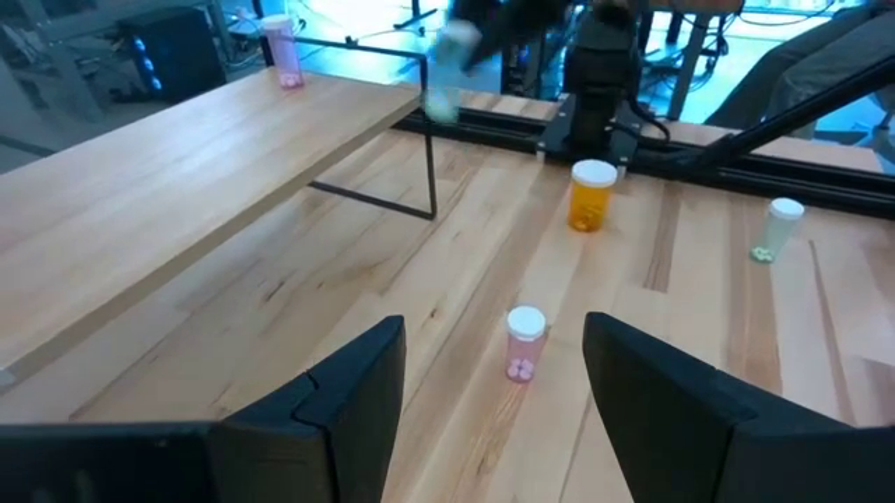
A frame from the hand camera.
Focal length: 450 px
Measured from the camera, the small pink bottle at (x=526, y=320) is 32.2 cm away.
